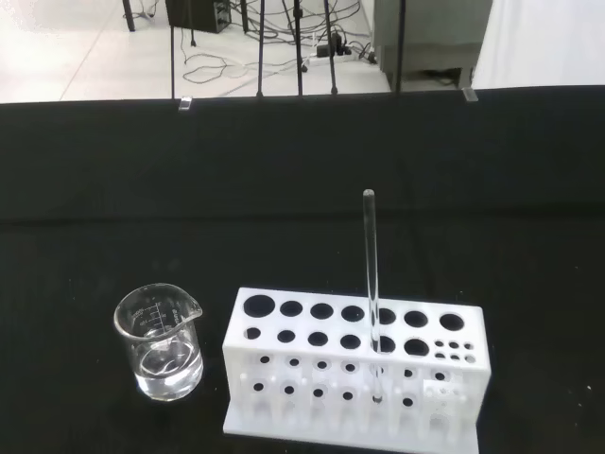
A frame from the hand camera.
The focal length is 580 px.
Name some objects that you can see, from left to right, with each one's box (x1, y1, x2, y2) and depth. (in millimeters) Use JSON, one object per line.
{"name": "glass beaker", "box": [113, 284, 203, 401], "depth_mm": 572}
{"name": "white power strip", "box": [306, 53, 358, 67], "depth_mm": 2741}
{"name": "glass stirring rod", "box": [363, 189, 383, 403], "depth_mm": 403}
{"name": "gray cabinet", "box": [373, 0, 492, 75], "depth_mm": 2296}
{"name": "white curtain", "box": [473, 0, 605, 89], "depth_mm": 1544}

